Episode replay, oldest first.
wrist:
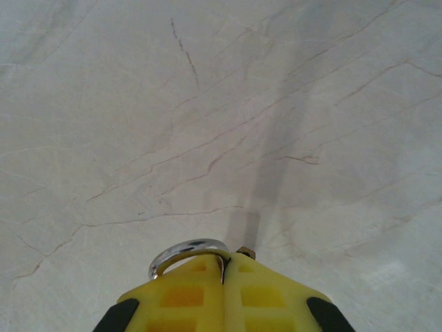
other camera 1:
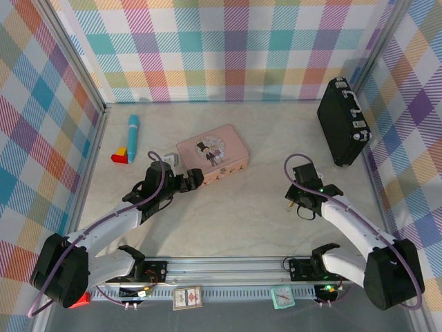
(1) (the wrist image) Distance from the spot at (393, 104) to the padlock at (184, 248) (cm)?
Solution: 12.1
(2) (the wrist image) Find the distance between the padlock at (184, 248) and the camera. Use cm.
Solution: 8.8
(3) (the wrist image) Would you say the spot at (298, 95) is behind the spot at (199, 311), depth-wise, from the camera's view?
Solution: Yes
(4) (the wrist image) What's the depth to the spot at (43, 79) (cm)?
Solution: 17.8
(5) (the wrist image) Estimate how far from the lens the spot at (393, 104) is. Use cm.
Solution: 13.2
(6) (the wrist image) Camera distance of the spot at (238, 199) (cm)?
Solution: 14.9
